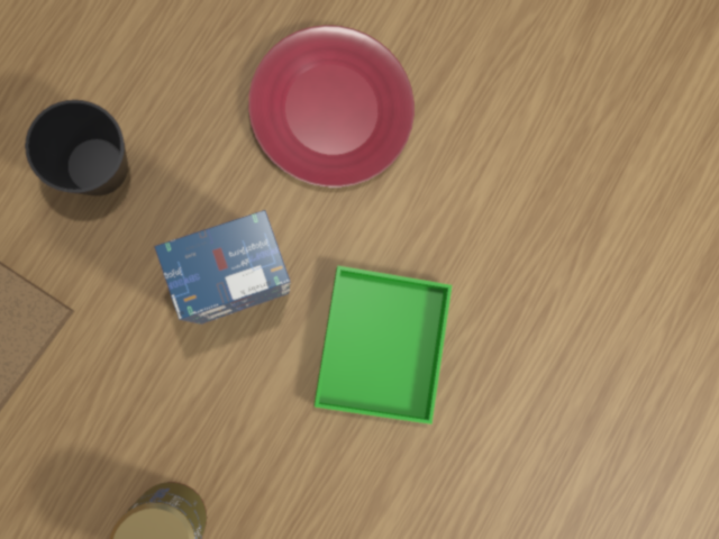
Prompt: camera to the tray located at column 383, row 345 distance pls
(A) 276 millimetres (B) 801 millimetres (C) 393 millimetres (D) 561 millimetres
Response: B

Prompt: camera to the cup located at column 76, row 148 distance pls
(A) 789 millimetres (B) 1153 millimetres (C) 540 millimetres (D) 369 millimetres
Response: A

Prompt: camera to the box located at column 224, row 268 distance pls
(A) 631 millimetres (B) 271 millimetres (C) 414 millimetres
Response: A

